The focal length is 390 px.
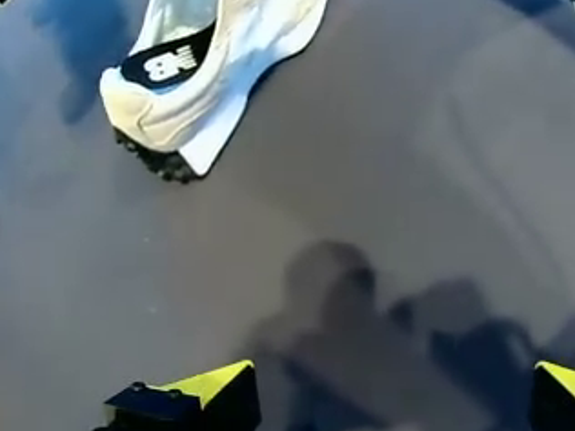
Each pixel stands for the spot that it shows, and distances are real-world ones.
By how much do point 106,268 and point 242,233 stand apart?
14.6 centimetres

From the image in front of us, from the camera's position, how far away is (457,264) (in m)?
0.29

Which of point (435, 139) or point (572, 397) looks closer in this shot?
point (572, 397)

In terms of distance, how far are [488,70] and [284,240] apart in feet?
0.83

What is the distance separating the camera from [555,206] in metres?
0.28

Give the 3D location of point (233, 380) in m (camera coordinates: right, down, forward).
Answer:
(-0.016, 0.042, 0.094)

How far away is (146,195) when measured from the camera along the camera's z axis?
0.35 metres

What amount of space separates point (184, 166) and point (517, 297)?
303 mm

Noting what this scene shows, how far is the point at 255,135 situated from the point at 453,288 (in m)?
0.22

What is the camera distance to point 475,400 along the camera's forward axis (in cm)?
25.9

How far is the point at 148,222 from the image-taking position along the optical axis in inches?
13.50

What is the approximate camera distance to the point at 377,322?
289mm

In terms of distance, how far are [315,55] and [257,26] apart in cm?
8.0

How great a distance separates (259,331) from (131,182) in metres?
0.19

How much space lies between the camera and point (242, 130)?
346 millimetres

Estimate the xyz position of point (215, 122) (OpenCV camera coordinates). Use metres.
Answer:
(-0.064, -0.078, 0.322)

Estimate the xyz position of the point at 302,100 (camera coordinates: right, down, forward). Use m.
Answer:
(0.011, -0.104, 0.342)

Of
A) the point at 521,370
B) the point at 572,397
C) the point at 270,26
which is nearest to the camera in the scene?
the point at 572,397

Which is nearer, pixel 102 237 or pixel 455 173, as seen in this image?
pixel 455 173

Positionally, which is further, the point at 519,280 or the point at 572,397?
the point at 519,280

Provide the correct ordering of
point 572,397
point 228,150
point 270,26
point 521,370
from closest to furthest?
point 572,397, point 521,370, point 270,26, point 228,150

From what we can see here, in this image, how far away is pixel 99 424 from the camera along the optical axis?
313 millimetres

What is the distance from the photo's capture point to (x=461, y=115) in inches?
12.33
